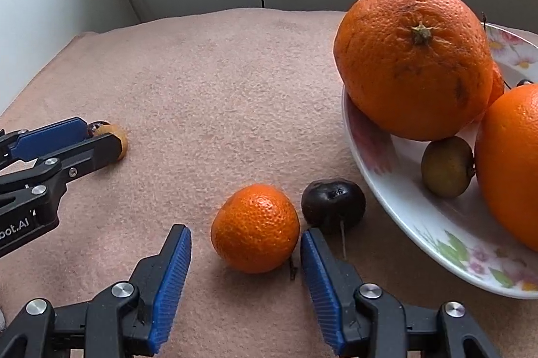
What width must the gripper clear to close on the small tangerine (centimeters)? No need to be exact. 4 centimetres
What's the camera's distance to the small tangerine (centimeters)? No need to be exact. 11 centimetres
